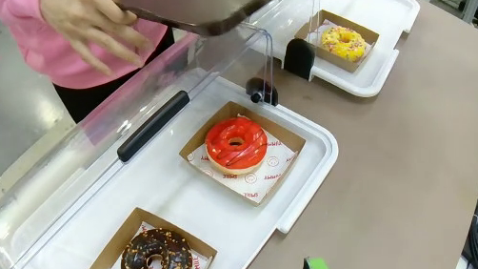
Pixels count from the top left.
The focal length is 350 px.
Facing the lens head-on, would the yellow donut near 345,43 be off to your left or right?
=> Left
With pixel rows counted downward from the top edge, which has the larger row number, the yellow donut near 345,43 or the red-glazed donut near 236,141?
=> The red-glazed donut
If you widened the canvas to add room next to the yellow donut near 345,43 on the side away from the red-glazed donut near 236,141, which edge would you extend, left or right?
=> Right
